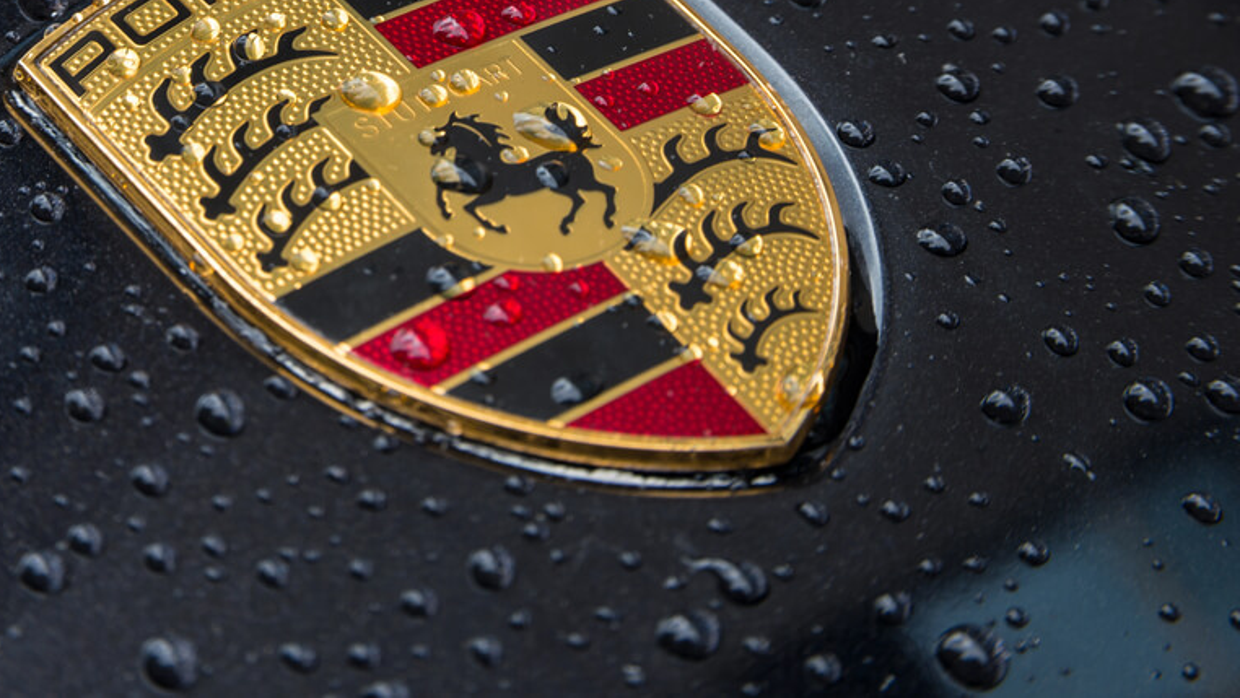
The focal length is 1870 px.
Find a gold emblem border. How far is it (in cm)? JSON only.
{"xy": [365, 373], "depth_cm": 14.9}
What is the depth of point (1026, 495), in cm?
15.2
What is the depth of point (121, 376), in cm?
15.0
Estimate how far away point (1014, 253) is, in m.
0.166
